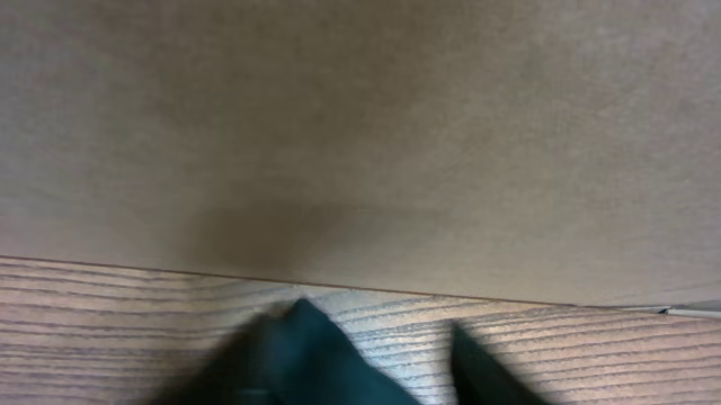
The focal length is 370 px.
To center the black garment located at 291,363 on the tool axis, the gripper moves 3.6 cm left and 8.9 cm down.
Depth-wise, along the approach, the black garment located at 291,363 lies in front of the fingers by 6.5 cm.
